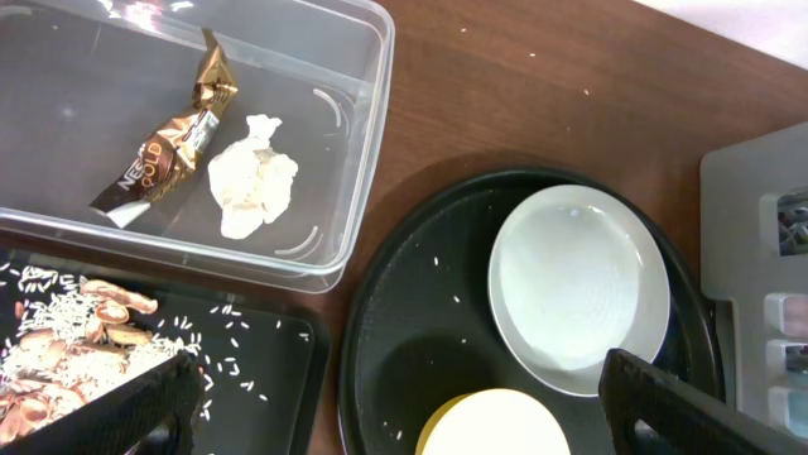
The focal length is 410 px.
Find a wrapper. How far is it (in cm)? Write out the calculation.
Location: (172, 149)
Edges: (117, 225), (226, 58)
Size in pixels = √((226 - 117)² + (225 - 58)²) = 199 px
Physical size ≈ 14.1 cm
Distance from the camera = focal length · physical size / size in pixels = 410 · 14.1 / 199 = 29.1 cm
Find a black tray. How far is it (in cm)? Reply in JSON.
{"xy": [424, 351], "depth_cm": 33.9}
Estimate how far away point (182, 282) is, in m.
0.305
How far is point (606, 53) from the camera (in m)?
0.467
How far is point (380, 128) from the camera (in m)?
0.265
